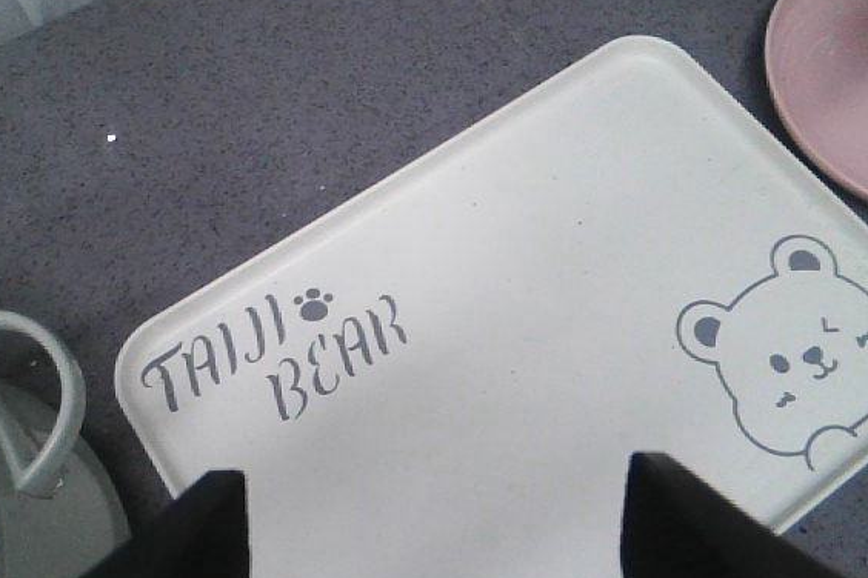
[request] Estimate how far the tray located at (611, 274) sits to the left or right of the gripper tips. I need it in centimeters.
[reply] 10.3 centimetres to the right
[request] Tell me the distance from the viewpoint to the tray located at (611, 274). I need it in centimeters.
[reply] Around 41.5 centimetres
